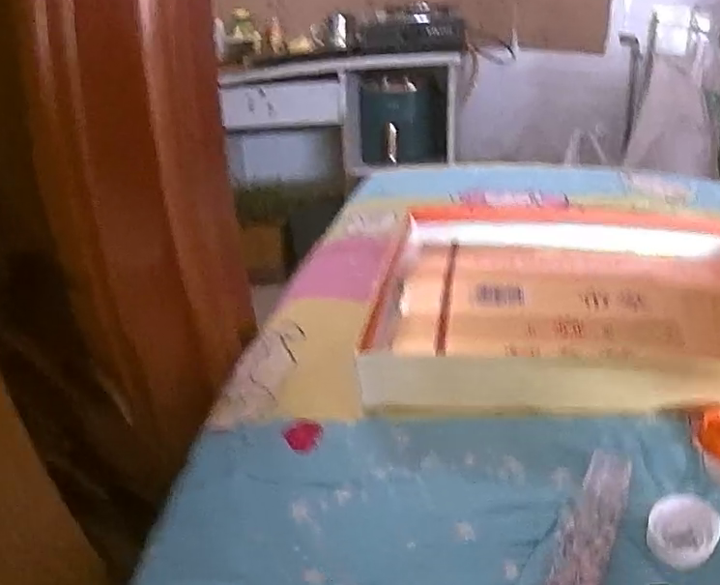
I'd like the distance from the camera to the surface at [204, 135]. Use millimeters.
Roughly 323 mm.

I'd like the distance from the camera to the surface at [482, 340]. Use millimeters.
Roughly 348 mm.

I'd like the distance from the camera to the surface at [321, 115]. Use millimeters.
Roughly 1786 mm.

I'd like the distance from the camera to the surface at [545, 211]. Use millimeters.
Roughly 467 mm.

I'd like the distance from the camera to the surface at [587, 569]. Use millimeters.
Roughly 178 mm.

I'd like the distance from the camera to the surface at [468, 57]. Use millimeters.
Roughly 1811 mm.

